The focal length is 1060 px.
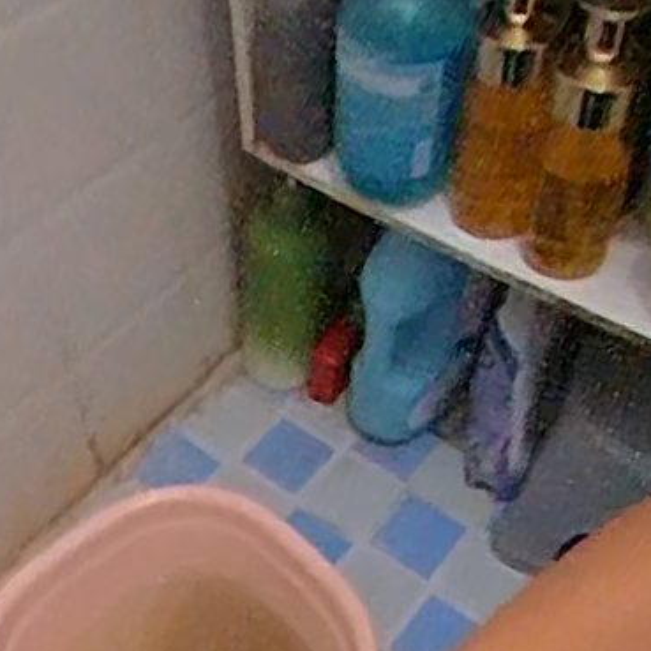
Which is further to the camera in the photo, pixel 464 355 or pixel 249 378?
pixel 249 378

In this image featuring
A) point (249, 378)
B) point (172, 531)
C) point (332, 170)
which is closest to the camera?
point (332, 170)

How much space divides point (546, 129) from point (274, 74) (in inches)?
8.38

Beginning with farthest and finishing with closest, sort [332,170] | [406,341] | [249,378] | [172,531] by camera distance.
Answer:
[249,378] > [406,341] > [172,531] > [332,170]

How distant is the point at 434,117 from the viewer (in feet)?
2.361

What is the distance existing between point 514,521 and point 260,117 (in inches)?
16.95

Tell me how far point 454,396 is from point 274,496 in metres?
0.211

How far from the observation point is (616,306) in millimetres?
710

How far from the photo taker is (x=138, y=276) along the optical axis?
102.3 cm

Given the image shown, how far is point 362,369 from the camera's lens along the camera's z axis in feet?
3.365

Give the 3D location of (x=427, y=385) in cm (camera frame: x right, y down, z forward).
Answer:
(9.9, 5.8, 102.3)

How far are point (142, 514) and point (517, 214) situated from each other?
39.5cm

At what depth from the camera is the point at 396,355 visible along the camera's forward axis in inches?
39.76

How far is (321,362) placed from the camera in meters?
1.077

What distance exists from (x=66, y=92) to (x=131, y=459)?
37.1 centimetres

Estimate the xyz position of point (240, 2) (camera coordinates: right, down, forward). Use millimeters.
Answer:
(-58, -222, 744)

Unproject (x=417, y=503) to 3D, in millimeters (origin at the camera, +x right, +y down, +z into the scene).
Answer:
(90, 175, 1034)

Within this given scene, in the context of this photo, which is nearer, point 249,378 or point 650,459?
point 650,459

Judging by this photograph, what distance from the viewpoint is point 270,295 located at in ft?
3.347

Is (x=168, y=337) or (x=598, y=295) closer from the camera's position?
(x=598, y=295)

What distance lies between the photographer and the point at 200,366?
109.4cm

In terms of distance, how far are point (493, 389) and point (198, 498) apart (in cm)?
31.4

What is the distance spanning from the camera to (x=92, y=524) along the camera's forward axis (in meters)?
0.850
